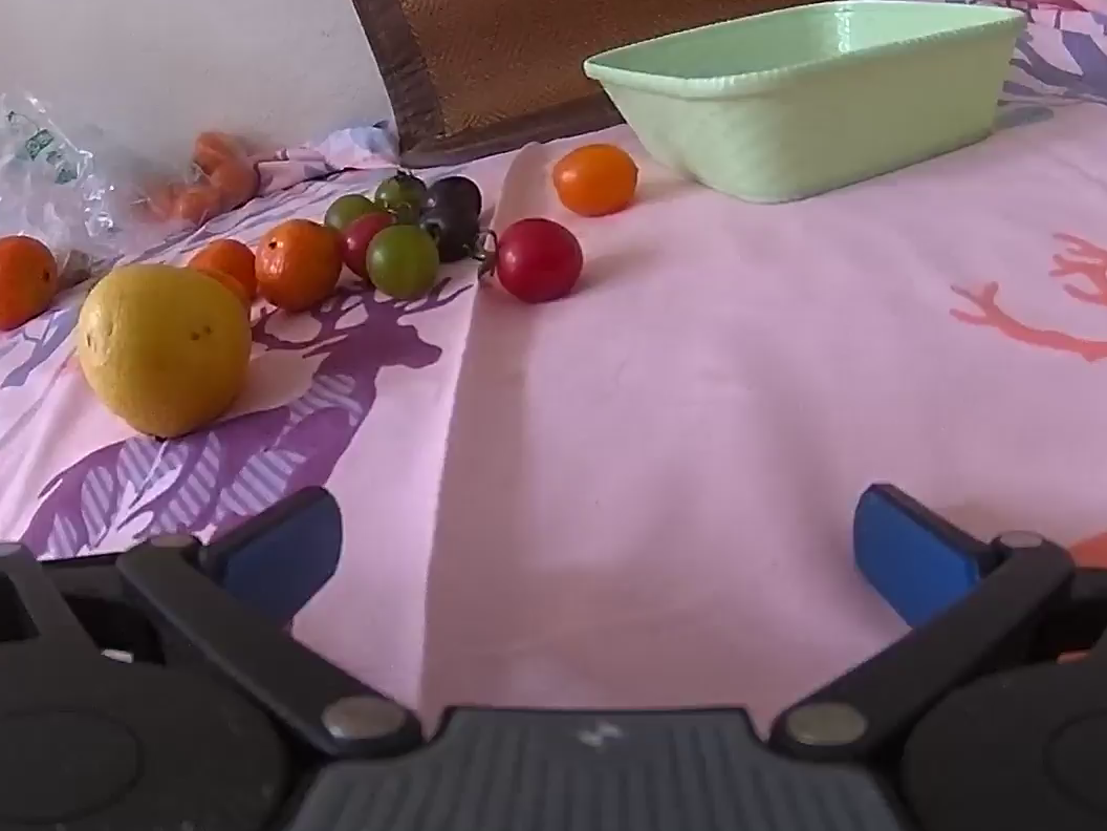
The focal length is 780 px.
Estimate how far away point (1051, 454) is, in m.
0.151
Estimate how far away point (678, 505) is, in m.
0.171
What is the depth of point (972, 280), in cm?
21.8
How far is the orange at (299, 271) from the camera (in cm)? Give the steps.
True size ≈ 3.9 cm
Endpoints: (299, 218), (299, 311)
Size in pixels = 311 - 218 = 93 px
Depth = focal length × true size / size in pixels = 780 × 3.9 / 93 = 32.7 cm
